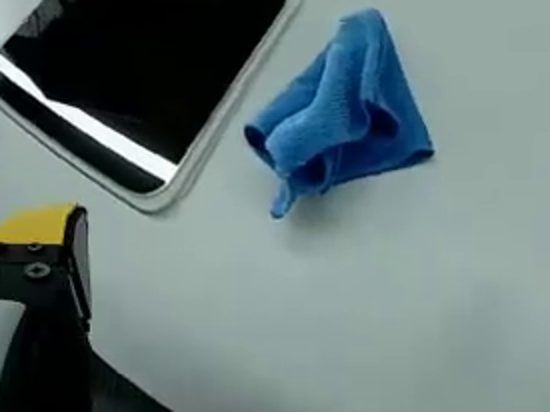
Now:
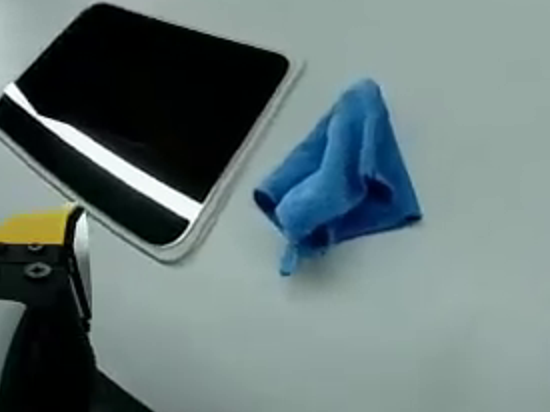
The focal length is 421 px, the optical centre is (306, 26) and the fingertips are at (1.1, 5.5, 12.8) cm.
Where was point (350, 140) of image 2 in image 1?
[350, 67]
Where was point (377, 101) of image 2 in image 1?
[381, 31]
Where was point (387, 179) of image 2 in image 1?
[391, 108]
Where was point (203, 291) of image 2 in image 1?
[189, 242]
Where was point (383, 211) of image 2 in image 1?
[387, 145]
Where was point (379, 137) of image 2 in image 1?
[383, 63]
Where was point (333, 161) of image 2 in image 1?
[330, 87]
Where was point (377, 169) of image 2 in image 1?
[380, 95]
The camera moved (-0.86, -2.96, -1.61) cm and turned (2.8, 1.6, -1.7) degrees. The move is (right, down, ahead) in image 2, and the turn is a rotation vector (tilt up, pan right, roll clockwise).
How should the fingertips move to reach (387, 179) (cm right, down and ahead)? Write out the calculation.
Match in image 1: (391, 108)
Lens distortion: too large to triangulate
Depth by eye ≈ 20.5 cm
Right of the camera ≈ 4.2 cm
Down from the camera ≈ 7.9 cm
Offset = (right, down, depth) − fingertips = (4.2, 7.9, 20.5) − (1.1, 5.5, 12.8) = (3.1, 2.4, 7.7) cm
Between the fingers? no
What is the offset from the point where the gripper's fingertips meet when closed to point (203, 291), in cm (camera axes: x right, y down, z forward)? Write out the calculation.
Match in image 1: (189, 242)
Lens distortion: too large to triangulate
Depth by eye ≈ 17.9 cm
Right of the camera ≈ -5.3 cm
Down from the camera ≈ 13.5 cm
Offset = (right, down, depth) − fingertips = (-5.3, 13.5, 17.9) − (1.1, 5.5, 12.8) = (-6.4, 8.0, 5.1) cm
Between the fingers? no
